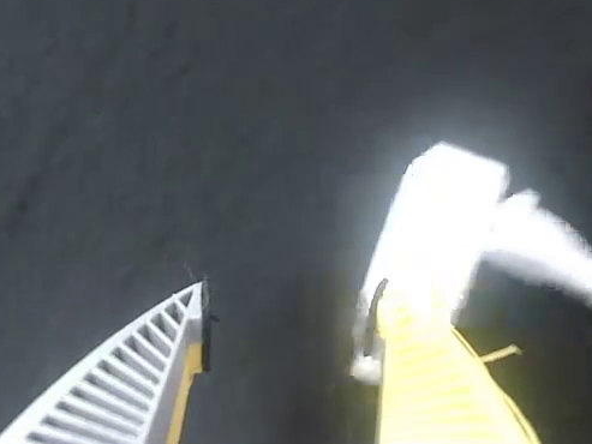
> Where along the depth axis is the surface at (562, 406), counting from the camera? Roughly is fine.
15cm
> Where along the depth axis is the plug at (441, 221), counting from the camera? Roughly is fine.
14cm
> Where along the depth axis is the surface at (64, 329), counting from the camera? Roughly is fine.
16cm
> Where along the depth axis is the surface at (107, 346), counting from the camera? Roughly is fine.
10cm
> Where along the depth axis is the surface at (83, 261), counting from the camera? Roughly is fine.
17cm
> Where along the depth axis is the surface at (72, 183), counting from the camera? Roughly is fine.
18cm
